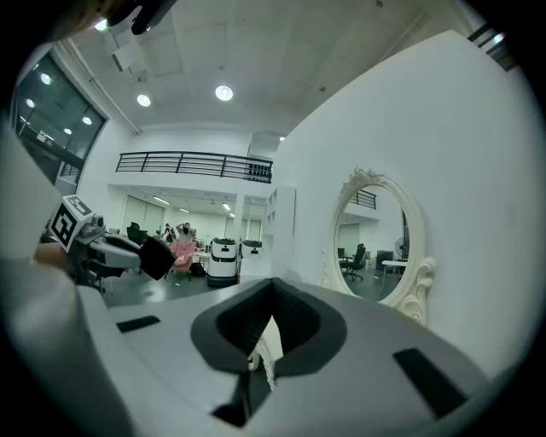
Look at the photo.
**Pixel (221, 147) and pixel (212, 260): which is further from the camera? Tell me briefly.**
It's pixel (221, 147).

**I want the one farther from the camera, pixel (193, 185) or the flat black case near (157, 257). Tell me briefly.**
pixel (193, 185)

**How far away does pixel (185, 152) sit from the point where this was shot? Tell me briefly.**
Close to 3.58 m.

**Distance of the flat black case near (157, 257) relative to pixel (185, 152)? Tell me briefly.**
Around 4.90 m, point to point.

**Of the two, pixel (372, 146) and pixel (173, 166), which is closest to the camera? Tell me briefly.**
Pixel (372, 146), by the look of it.

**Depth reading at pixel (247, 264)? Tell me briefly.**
1.98 m, roughly.

